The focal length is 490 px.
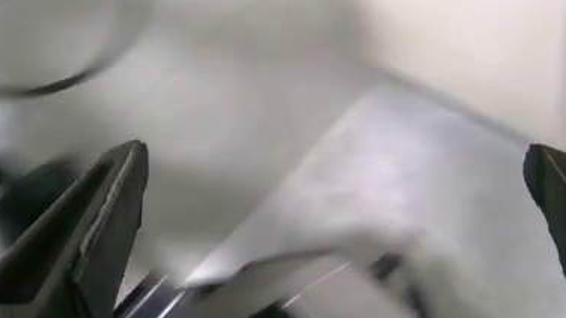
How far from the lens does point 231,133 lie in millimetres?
891

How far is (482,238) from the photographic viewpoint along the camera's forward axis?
85.6 centimetres

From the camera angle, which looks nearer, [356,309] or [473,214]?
[356,309]

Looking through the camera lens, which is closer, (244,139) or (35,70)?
(35,70)

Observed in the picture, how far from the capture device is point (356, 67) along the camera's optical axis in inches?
38.98

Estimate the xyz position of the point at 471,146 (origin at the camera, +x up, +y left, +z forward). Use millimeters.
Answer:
(23, -369, 941)

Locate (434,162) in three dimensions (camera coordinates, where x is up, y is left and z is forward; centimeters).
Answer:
(-0.7, -30.4, 96.9)

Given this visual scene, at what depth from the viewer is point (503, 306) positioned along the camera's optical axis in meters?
0.784

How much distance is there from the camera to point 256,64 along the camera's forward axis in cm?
83.3

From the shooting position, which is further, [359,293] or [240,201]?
[240,201]

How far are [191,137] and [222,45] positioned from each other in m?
0.167

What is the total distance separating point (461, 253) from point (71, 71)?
68.6 cm

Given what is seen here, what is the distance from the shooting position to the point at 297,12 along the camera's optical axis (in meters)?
0.828

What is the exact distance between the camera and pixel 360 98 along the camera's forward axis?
1050mm

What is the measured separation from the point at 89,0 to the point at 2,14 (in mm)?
99

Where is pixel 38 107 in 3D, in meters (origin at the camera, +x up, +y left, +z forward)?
(0.067, 0.320, 0.670)

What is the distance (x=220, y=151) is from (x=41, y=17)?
0.373 metres

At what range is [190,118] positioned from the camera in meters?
0.820

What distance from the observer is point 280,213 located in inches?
42.59

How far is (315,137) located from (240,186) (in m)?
0.189

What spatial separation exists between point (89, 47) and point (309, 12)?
0.364m
